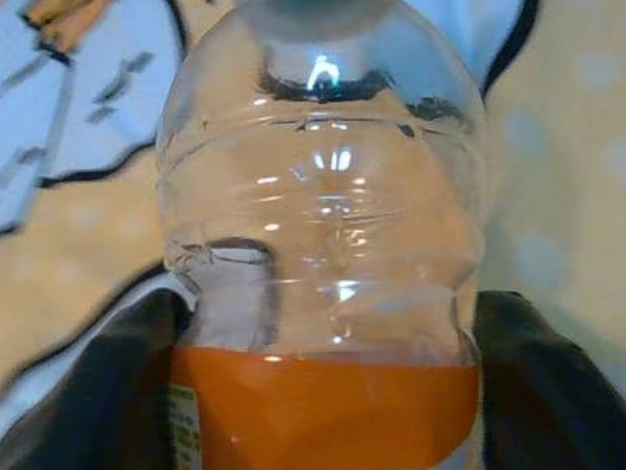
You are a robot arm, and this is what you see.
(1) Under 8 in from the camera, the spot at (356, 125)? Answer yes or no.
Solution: Yes.
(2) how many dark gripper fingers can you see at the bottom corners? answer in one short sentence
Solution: there are two dark gripper fingers.
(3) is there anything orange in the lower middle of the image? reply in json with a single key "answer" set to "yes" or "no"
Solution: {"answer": "yes"}
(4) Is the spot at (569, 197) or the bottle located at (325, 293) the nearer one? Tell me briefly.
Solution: The bottle located at (325, 293) is closest.
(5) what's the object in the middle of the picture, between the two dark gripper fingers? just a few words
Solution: a clear plastic bottle
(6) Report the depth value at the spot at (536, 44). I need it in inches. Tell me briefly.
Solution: I'd estimate 6.6 in.
